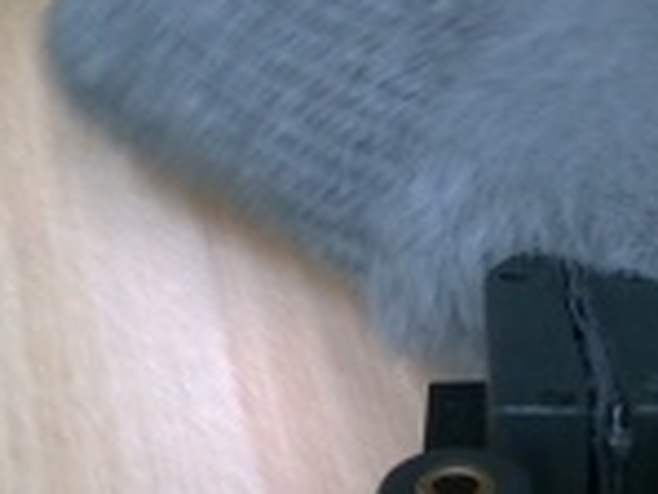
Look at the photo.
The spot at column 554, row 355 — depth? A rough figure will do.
The depth is 0.08 meters.
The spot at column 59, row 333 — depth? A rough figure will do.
The depth is 0.14 meters.
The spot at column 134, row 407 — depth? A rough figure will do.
The depth is 0.13 meters.
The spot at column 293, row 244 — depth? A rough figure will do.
The depth is 0.13 meters.
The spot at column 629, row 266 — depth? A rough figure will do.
The depth is 0.10 meters.
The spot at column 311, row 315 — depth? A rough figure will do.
The depth is 0.12 meters.
